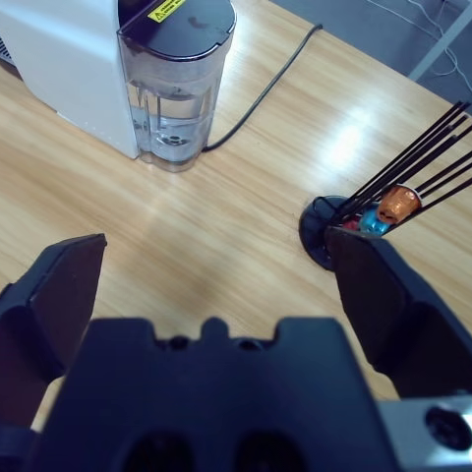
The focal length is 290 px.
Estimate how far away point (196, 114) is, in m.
0.306
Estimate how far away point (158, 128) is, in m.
0.319
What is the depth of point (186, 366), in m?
0.049
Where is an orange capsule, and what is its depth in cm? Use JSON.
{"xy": [400, 201], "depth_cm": 25.6}
